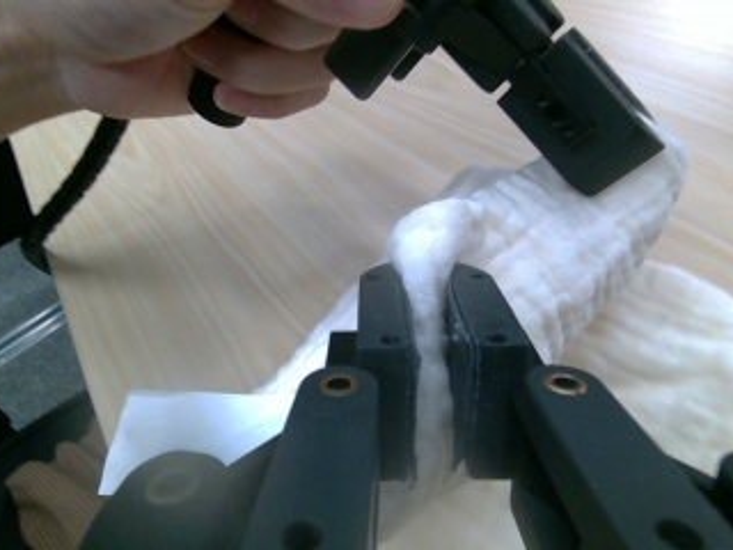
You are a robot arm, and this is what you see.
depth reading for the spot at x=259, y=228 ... 26 cm
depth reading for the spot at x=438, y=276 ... 10 cm
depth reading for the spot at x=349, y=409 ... 7 cm
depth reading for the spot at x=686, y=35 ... 28 cm
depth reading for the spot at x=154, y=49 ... 14 cm
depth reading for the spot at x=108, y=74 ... 16 cm
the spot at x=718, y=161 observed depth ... 21 cm
